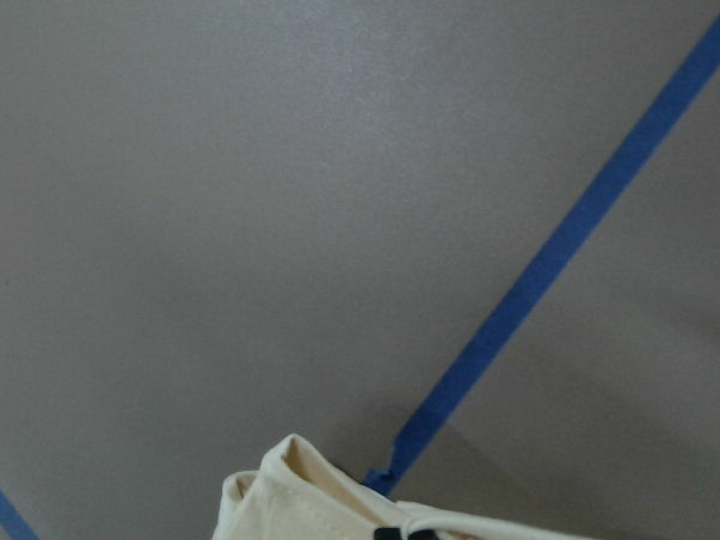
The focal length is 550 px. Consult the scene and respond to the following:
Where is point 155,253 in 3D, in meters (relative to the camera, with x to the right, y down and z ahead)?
(-0.087, -0.007, 0.236)

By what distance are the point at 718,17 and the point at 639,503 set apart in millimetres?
161

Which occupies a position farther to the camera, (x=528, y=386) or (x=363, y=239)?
(x=363, y=239)

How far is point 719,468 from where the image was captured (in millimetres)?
169

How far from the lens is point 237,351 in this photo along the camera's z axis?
0.720 ft

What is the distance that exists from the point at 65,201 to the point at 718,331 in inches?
10.48

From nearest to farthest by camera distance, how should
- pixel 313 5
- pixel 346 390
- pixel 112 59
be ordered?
pixel 346 390
pixel 313 5
pixel 112 59

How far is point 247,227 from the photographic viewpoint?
0.736 ft

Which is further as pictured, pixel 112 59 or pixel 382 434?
pixel 112 59

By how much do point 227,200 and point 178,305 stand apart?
48 mm

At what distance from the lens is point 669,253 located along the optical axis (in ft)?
0.590

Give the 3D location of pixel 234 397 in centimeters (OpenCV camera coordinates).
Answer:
(-4.9, 5.0, 21.8)

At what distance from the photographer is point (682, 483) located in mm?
172

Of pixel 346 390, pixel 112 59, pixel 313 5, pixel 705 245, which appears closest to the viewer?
pixel 705 245

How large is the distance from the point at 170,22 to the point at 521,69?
0.517 ft

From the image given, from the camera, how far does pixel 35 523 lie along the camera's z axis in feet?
0.783

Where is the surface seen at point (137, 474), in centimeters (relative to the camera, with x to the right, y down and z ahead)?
(-9.1, 8.4, 22.6)

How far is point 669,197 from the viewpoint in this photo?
0.596 ft

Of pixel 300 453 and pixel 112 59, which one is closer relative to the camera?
pixel 300 453

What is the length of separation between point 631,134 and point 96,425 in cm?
23.8

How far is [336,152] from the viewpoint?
217 mm

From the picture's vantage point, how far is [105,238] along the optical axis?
244mm

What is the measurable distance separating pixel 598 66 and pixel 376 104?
8.0cm
